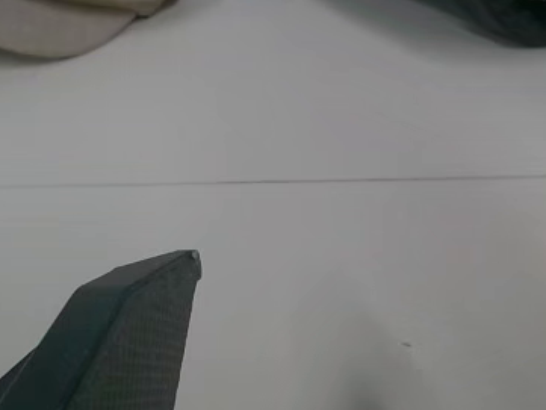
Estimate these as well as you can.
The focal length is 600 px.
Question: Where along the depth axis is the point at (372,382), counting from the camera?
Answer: Looks like 16.3 cm.

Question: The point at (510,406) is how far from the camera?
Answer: Roughly 15.3 cm.

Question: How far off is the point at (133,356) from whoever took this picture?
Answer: About 7.6 cm from the camera.

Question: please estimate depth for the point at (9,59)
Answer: I'd say 36.0 cm.

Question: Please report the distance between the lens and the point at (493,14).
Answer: Roughly 36.9 cm.

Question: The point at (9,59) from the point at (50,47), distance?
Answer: Around 2.5 cm, point to point.

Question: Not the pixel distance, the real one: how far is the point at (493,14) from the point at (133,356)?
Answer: About 36.0 cm, straight-line.

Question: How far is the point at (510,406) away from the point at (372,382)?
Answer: Roughly 3.8 cm in a straight line.

